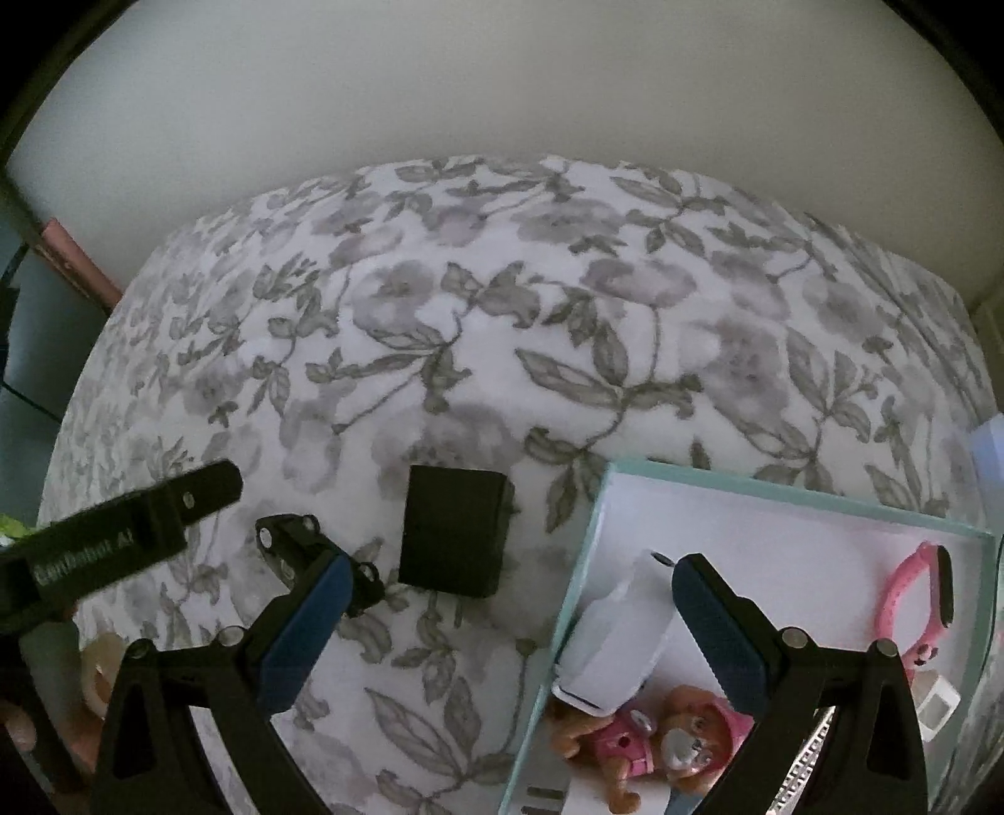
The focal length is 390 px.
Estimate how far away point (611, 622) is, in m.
0.105
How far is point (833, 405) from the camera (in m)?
0.163
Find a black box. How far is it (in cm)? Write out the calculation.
Position in the image: (458, 513)
Edge pixels: (447, 592), (463, 470)
Apparent size = √((463 - 447)² + (592 - 470)²) = 123 px
Real size ≈ 4.9 cm
Distance from the camera = focal length × real size / apparent size = 390 × 4.9 / 123 = 15.5 cm
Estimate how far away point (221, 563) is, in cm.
18.6
